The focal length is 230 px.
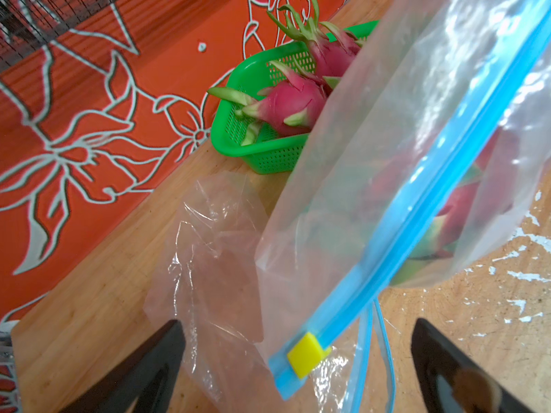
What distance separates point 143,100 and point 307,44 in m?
0.32

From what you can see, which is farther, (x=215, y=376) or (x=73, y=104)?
(x=73, y=104)

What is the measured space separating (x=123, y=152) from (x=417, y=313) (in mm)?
542

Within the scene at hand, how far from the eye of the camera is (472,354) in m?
0.22

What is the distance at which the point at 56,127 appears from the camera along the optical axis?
0.39 metres

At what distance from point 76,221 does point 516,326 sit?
662 mm

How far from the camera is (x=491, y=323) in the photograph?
22.6cm

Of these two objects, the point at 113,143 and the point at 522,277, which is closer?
the point at 522,277

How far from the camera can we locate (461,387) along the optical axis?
64 mm

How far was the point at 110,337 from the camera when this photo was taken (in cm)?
37.2

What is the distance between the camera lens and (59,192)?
1.396ft

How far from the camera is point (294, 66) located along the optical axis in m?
0.46

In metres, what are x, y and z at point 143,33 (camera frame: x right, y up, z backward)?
(-0.227, 0.283, -0.414)

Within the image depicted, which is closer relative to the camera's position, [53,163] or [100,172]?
[53,163]

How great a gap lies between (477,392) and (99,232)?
1.925ft

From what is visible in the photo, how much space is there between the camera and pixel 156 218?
46.5 centimetres

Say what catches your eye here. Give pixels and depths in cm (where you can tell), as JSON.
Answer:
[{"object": "green basket", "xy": [275, 158], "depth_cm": 37.5}, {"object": "yellow slider", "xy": [306, 354]}, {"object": "red dragon fruit", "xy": [460, 214]}]

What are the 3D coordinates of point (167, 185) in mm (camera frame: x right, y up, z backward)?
(-224, 42, -504)
